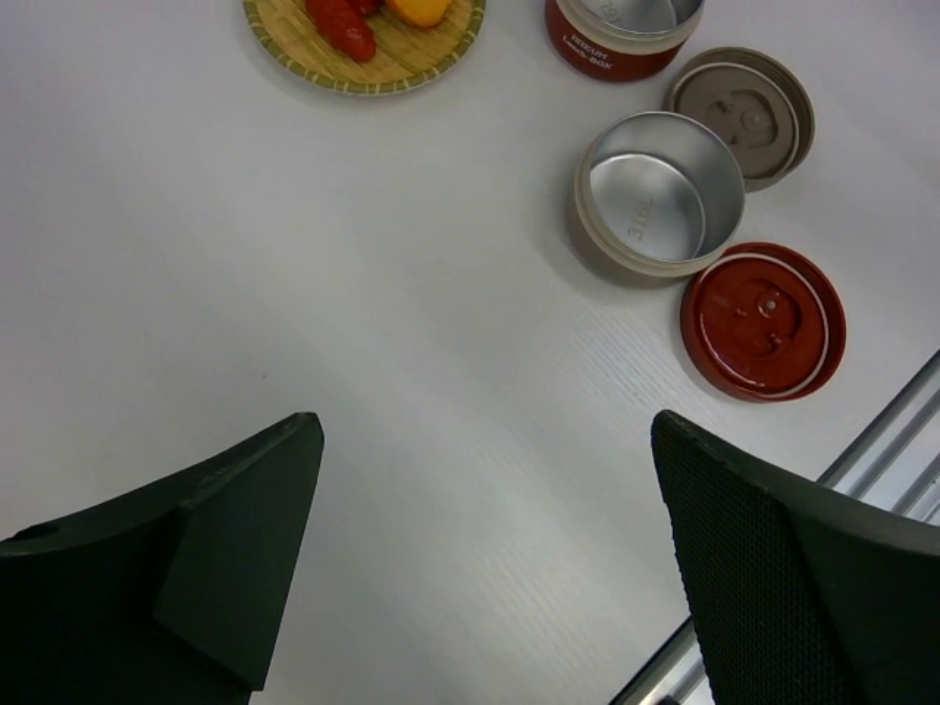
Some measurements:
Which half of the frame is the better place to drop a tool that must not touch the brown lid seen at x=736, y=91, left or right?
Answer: left
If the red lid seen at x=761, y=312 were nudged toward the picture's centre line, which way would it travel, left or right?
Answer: left
